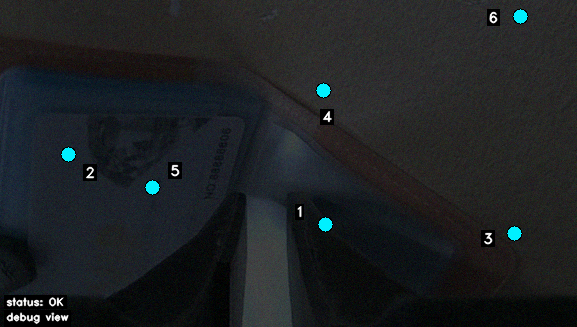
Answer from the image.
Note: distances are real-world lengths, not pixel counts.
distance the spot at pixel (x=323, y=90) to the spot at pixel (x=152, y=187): 5.2 centimetres
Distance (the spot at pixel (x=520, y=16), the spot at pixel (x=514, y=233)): 4.8 centimetres
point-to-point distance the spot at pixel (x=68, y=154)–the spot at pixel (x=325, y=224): 6.3 centimetres
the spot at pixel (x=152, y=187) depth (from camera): 14.1 centimetres
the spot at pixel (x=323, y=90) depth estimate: 14.0 centimetres
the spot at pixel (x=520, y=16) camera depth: 10.7 centimetres
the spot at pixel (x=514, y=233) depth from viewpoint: 12.2 centimetres
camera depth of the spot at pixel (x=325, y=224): 11.6 centimetres
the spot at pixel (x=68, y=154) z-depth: 12.5 centimetres
